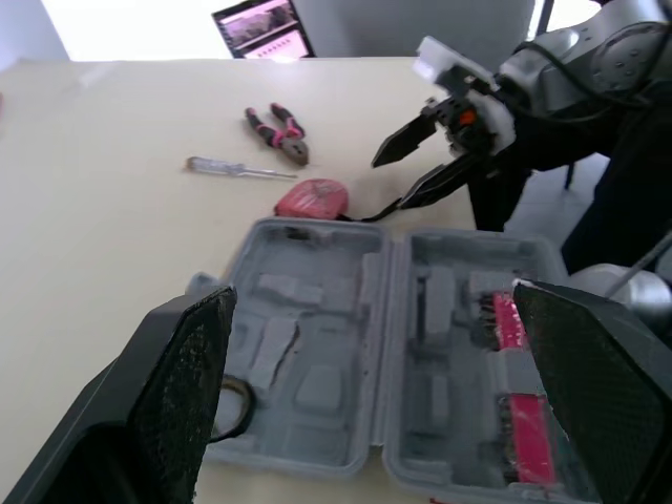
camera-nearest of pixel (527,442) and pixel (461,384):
Pixel (527,442).
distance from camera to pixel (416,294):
11.7 inches.
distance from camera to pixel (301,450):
9.0 inches.
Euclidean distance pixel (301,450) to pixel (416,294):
5.1 inches.
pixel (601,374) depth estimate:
2.8 inches.
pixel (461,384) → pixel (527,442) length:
1.8 inches.
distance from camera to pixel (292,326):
11.1 inches.
